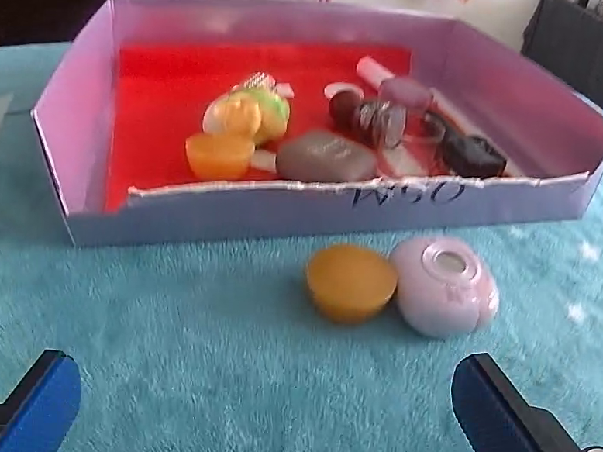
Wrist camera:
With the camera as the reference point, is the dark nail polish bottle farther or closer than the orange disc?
farther
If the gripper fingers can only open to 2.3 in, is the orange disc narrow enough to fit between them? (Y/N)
Y
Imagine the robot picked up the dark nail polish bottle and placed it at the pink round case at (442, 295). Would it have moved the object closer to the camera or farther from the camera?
closer
